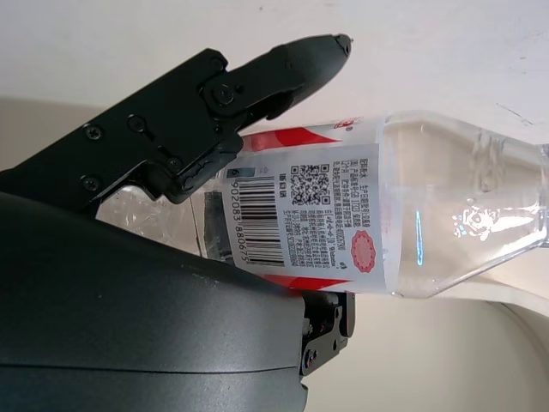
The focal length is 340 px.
the point at (x=465, y=305) depth (from camera):
23 inches
the point at (x=375, y=325) z-depth:
23 inches
the point at (x=505, y=356) depth estimate:
23 inches
the point at (x=422, y=335) distance from lens:
23 inches
range to the point at (x=497, y=337):
23 inches
range the point at (x=465, y=305) to the point at (x=505, y=356):
4 inches
